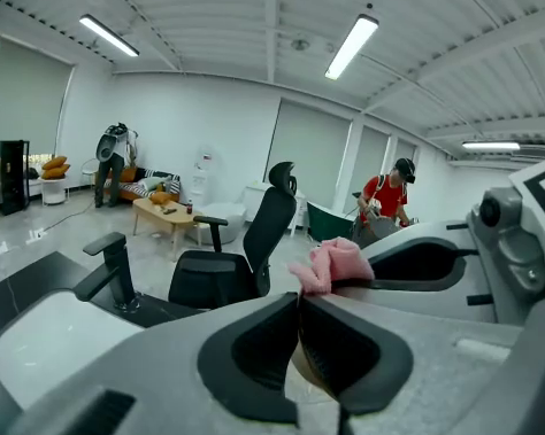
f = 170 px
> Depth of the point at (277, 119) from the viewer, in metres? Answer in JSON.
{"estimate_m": 3.131}
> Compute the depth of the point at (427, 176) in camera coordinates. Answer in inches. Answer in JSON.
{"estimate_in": 126.2}
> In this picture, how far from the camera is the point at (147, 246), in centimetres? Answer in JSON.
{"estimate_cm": 195.2}
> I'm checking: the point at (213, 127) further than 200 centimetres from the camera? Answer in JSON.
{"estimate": true}
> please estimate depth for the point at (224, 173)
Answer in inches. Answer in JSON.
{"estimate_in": 129.2}
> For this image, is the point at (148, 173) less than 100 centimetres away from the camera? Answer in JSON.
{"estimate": false}
